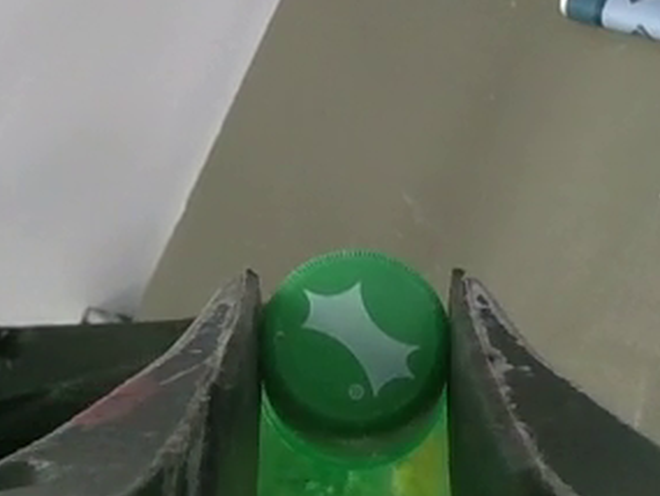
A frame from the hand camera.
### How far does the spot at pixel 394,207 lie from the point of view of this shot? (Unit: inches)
25.0

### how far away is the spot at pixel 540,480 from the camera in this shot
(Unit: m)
0.073

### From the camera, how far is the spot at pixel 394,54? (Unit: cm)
66.8

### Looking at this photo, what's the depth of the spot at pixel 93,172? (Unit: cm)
79.1

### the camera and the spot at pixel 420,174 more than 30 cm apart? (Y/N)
Y.

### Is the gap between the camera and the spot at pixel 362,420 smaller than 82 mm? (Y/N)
N.

